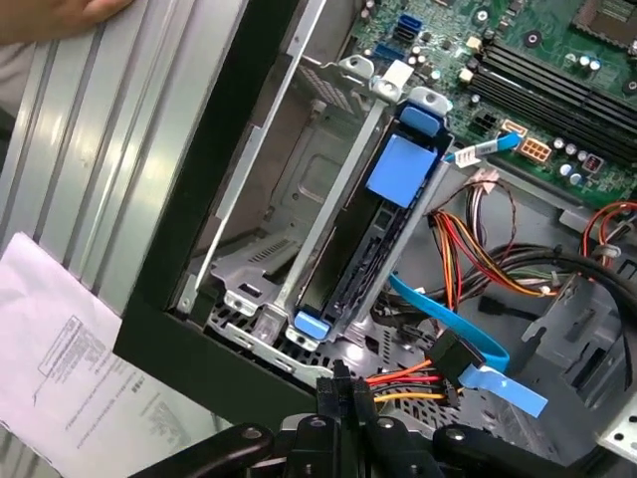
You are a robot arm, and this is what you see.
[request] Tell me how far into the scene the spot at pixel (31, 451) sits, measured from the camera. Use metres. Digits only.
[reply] 0.451
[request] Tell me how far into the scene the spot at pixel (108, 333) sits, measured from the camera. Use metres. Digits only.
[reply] 0.402
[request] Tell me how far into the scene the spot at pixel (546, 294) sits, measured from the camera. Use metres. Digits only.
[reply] 0.258
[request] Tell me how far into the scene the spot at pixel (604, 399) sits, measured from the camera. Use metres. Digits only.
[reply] 0.225
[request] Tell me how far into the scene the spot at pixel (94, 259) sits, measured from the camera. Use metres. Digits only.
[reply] 0.394
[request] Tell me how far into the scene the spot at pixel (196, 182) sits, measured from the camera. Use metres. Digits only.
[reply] 0.172
